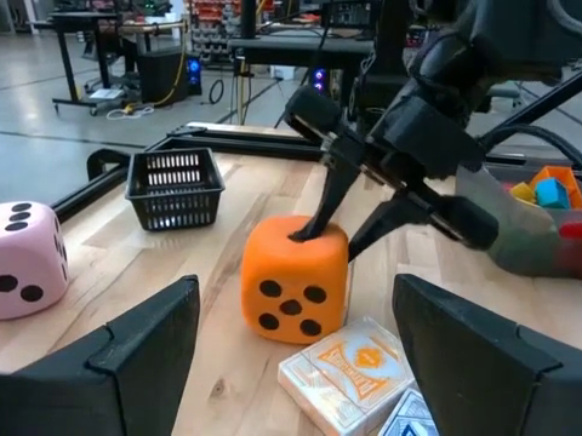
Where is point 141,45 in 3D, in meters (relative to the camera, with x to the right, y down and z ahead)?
(-1.812, -2.089, 4.624)

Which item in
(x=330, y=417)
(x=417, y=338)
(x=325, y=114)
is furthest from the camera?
(x=325, y=114)

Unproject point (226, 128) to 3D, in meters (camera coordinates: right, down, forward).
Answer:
(-0.135, -0.184, 0.806)

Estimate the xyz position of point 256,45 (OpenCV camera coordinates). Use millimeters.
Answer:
(-103, -506, 1147)

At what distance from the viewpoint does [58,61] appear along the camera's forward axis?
5.611 metres

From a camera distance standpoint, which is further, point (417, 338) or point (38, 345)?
point (38, 345)

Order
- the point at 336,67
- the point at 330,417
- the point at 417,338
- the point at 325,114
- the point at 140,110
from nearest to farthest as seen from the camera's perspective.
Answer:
the point at 417,338 < the point at 330,417 < the point at 325,114 < the point at 336,67 < the point at 140,110

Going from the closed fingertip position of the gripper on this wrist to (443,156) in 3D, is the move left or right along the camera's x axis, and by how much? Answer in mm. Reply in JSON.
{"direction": "right", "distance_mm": 92}

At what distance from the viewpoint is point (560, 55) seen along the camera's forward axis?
23.4cm

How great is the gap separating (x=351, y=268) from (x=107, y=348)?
1.204 feet

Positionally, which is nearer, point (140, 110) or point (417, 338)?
point (417, 338)

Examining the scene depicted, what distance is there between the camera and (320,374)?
27.2 cm

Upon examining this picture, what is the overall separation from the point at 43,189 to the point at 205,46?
365.7 centimetres

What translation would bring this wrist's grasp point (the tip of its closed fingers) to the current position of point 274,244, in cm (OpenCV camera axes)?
(-1.6, 0.0, 19.3)

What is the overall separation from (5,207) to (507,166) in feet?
2.000

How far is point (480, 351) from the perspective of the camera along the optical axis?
0.238 feet

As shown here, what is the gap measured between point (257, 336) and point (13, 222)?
9.00 inches

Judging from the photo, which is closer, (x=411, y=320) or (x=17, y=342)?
(x=411, y=320)

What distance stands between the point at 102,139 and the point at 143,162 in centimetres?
325.6

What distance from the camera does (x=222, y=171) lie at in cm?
63.8

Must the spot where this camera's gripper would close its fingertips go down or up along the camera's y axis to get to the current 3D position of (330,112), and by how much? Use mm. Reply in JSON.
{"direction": "up", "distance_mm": 99}

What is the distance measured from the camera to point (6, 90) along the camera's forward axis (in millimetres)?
4796

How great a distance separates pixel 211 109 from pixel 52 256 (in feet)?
13.970

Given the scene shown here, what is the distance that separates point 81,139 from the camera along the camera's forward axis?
3366mm

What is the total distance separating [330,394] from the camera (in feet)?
0.848

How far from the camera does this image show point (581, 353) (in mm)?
67

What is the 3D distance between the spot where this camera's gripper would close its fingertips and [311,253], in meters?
0.185
